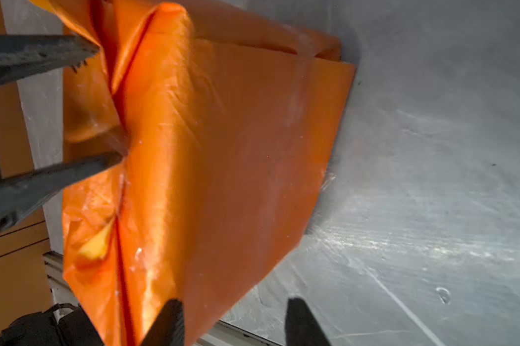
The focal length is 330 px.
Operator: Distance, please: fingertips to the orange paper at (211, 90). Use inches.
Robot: The orange paper at (211, 90) is 2.7 inches away.
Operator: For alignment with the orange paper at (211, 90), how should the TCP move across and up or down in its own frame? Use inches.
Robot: The gripper should go 0.3 inches left and 1.8 inches up.
